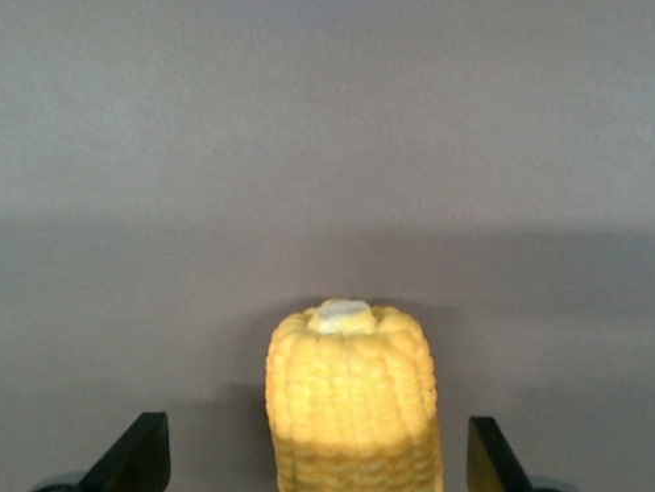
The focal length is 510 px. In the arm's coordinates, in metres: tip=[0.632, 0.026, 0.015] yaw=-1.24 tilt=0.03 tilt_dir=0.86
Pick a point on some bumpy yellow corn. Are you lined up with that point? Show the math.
Bumpy yellow corn: pixel (353, 438)
Going straight down, the gripper lands at: (322, 427)
Error right in the picture ~ 0.011 m
Error up in the picture ~ 0.009 m (as if seen from straight overhead; perspective puts the point's pixel below the landing spot)
Picture right, in the arm's axes = (cos(yaw), sin(yaw)) = (cos(-1.24), sin(-1.24)) = (0.325, -0.946)
Picture up, in the arm's axes = (-sin(yaw), cos(yaw)) = (0.946, 0.325)
Move = error right * picture right + error up * picture up = 0.011 * (0.325, -0.946) + 0.009 * (0.946, 0.325) = (0.012, -0.007) m
Target = tip + move = (0.632, 0.026) + (0.012, -0.007) = (0.644, 0.019) m
Distance to move = sqrt(0.012**2 + (-0.007)**2) = 0.014 m
Lined up (within 0.02 m)? 0.014 < 0.02, so yes
